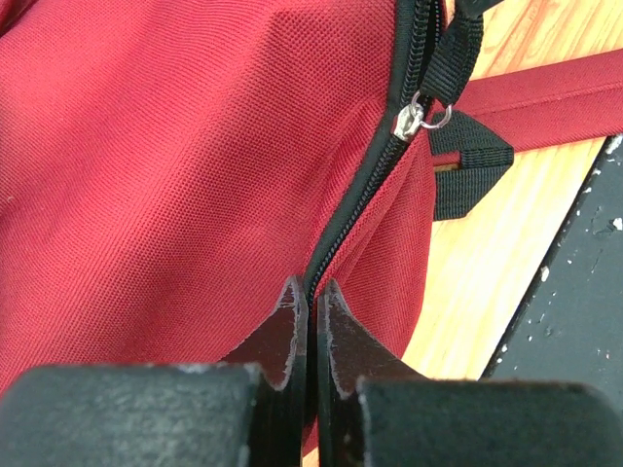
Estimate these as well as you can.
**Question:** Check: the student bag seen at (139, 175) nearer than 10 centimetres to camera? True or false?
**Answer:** False.

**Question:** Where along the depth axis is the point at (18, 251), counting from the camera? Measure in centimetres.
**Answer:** Approximately 14.9 centimetres.

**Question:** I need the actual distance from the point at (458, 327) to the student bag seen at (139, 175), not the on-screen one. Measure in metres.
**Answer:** Approximately 0.161 metres.

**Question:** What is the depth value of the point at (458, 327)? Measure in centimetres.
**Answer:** Approximately 20.8 centimetres.

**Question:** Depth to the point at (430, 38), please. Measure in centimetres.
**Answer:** Approximately 11.8 centimetres.

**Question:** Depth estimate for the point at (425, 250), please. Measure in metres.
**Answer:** Approximately 0.181 metres.

